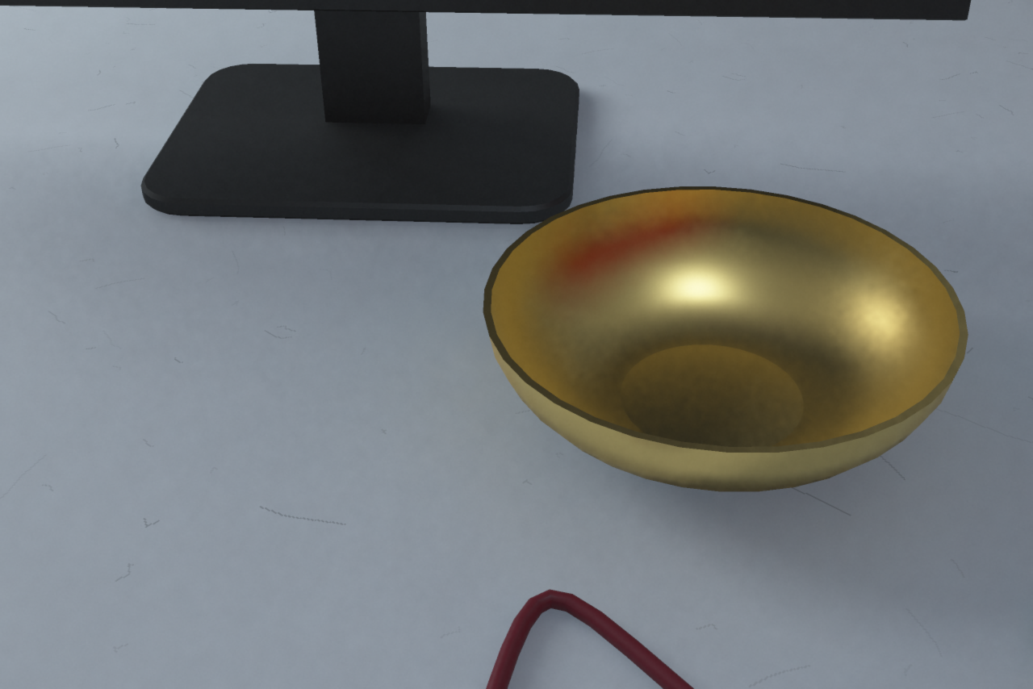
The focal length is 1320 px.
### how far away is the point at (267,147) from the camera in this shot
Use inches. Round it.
around 27 inches

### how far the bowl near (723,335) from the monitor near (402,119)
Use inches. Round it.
around 10 inches

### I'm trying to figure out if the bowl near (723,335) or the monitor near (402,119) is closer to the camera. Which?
the bowl

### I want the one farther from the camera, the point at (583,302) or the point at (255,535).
the point at (583,302)

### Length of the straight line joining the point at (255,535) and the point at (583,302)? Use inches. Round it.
around 7 inches

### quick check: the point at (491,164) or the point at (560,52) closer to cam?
the point at (491,164)

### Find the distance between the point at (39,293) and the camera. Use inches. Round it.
around 24 inches

